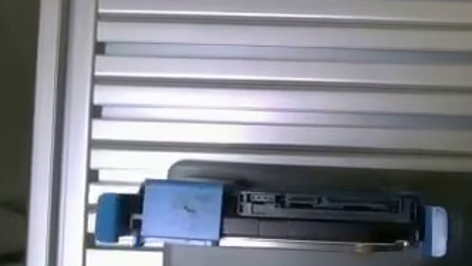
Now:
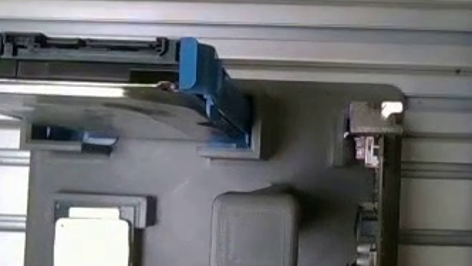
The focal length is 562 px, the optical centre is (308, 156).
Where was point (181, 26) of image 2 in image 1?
[308, 114]
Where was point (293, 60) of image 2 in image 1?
[418, 148]
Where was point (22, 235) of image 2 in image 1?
out of view
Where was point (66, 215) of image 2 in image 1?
out of view
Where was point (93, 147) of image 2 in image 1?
hidden
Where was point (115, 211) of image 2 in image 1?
out of view
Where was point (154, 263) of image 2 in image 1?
out of view
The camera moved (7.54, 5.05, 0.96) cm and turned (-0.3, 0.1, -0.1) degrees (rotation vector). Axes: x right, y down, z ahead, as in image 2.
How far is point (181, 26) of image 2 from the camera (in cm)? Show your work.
Match in image 1: (308, 114)
Lens distortion: small
With the camera's turn undone = (308, 114) rotated by (0.3, -0.1, 0.1) degrees = (307, 111)
Disparity in x = 307 - 181 = 126 px
Pixels from centre = 307 - 308 = -1 px
Depth = (focal length * move right - pixels from centre * move ahead) / disparity = (562 * 7.54 - (-1) * 0.96) / 126 = (4237.48 - (-0.96)) / 126 = 4238.44 / 126 = 33.6 cm
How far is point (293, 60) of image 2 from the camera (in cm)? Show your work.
Match in image 1: (418, 148)
Lens distortion: small
With the camera's turn undone = (418, 148) rotated by (0.3, -0.1, 0.1) degrees = (417, 145)
Disparity in x = 417 - 293 = 124 px
Pixels from centre = 417 - 308 = 109 px
Depth = (focal length * move right - pixels from centre * move ahead) / disparity = (562 * 7.54 - 109 * 0.96) / 124 = (4237.48 - 104.64) / 124 = 4132.84 / 124 = 33.3 cm
